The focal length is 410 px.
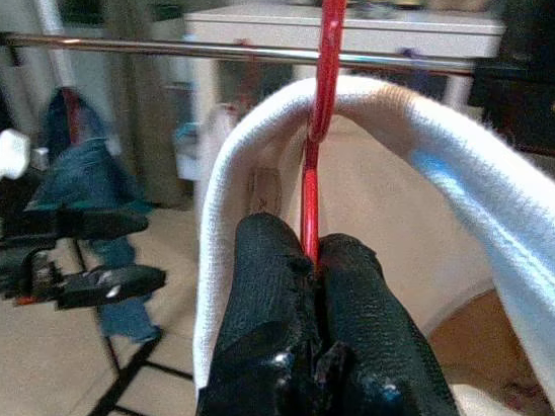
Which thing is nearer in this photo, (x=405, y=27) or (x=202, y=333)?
(x=202, y=333)

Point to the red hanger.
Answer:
(325,55)

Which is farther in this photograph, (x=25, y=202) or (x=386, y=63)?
(x=386, y=63)

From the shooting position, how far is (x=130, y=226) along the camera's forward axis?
337 millimetres

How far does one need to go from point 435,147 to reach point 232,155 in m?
0.044

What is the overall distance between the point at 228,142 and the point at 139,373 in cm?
107.1

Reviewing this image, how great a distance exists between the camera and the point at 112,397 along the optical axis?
3.140 feet

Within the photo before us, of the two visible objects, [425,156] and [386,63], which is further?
[386,63]

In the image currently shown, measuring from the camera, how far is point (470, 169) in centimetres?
8.0

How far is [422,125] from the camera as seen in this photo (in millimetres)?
84

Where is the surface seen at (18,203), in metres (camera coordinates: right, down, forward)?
(-0.159, -0.002, 0.250)

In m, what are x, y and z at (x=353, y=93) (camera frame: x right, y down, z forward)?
(0.016, -0.025, 0.088)

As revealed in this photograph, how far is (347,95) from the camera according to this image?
8.9 cm

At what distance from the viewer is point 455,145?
8.0cm

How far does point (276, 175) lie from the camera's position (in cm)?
11.0

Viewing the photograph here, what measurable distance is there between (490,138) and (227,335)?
0.061 m

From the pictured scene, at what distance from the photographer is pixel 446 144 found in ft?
0.266

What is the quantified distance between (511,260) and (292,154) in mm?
56

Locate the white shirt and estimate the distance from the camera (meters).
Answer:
(437,168), 0.084 meters
